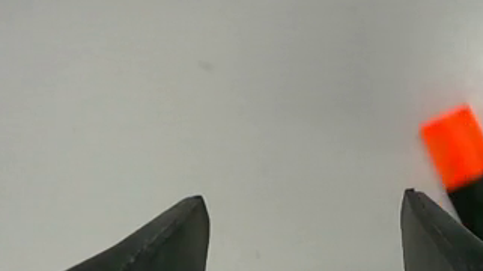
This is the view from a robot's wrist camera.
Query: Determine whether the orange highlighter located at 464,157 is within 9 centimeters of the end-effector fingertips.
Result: no
